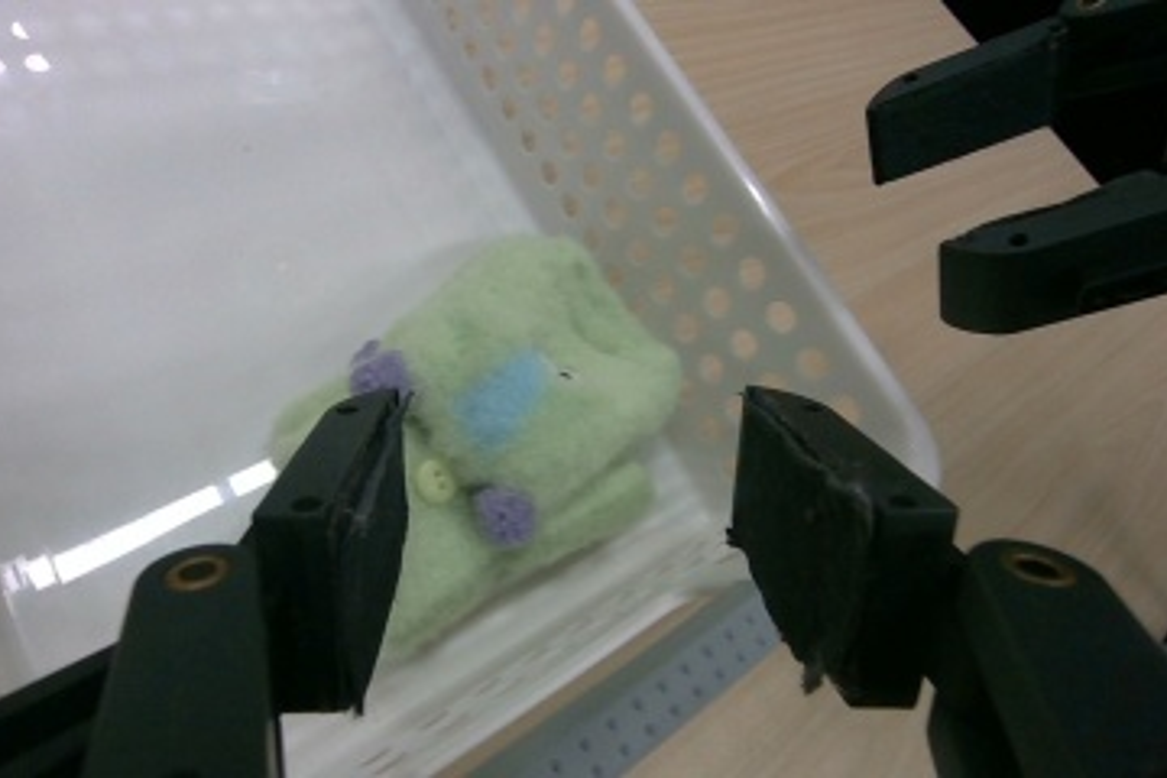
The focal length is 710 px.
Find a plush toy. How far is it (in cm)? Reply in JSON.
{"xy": [530, 364], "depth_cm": 18.0}
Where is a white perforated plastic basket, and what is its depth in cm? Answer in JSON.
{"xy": [163, 186], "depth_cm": 22.0}
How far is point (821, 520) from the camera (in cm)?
7.7
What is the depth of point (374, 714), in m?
0.18
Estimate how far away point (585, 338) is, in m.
0.20
